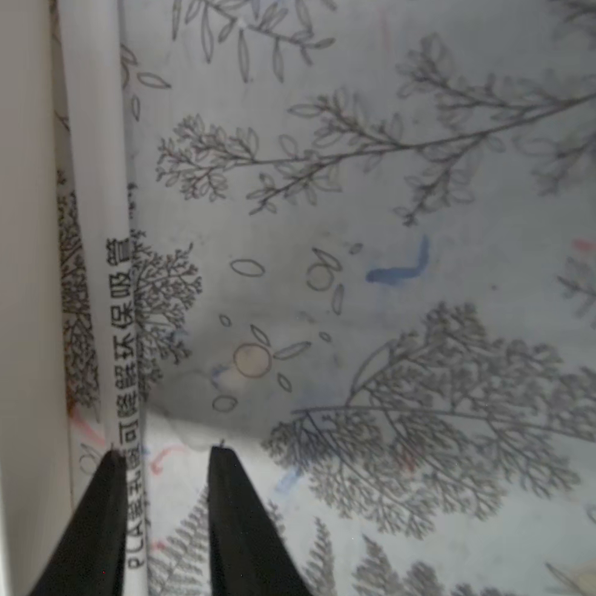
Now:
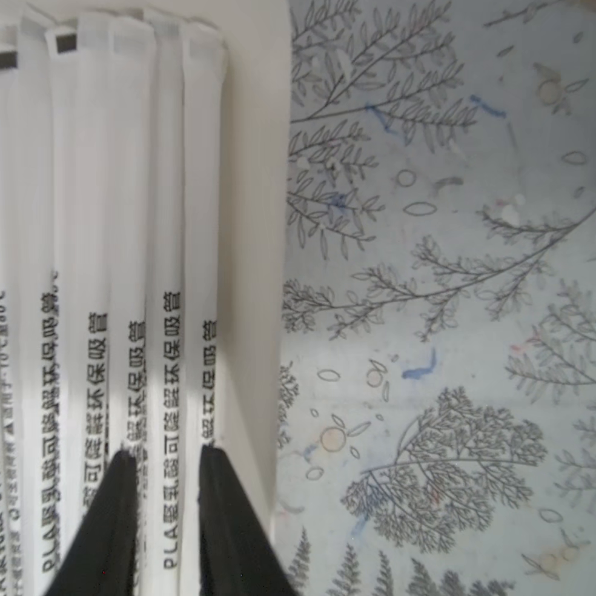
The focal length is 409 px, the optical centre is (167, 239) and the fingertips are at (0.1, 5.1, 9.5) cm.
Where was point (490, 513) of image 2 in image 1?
[498, 497]
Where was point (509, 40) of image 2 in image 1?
out of view
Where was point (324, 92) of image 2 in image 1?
out of view
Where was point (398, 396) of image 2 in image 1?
[358, 308]
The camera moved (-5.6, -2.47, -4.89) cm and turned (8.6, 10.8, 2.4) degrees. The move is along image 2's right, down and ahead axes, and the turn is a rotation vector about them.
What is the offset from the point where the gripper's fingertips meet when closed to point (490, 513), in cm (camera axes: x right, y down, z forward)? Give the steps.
Match in image 1: (498, 497)
Lens distortion: small
Corrected for the turn = (498, 497) rotated by (-8.6, -10.8, -2.4) degrees = (423, 537)
Disparity in x = 423 - 490 = -67 px
Pixels from centre = 423 - 167 = 256 px
Depth = (focal length * move right - pixels from centre * move ahead) / disparity = (409 * (-5.6) - 256 * (-4.89)) / (-67) = (-2290.4 - (-1251.84)) / (-67) = -1038.56 / (-67) = 15.5 cm
Right of the camera: about 12.3 cm
Down from the camera: about 9.7 cm
From the fingertips = (right, down, depth) - fingertips = (12.3, 9.7, 15.5) - (0.1, 5.1, 9.5) = (12.2, 4.6, 6.0) cm
Is that point where the fingertips would close? no
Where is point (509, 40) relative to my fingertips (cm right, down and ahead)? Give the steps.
Match in image 1: out of view, so can't triangulate
Depth: about 13.6 cm
Right of the camera: about 11.4 cm
Down from the camera: about -6.2 cm
From the fingertips = (right, down, depth) - fingertips = (11.4, -6.2, 13.6) - (0.1, 5.1, 9.5) = (11.3, -11.3, 4.1) cm
Is that point where the fingertips would close? no
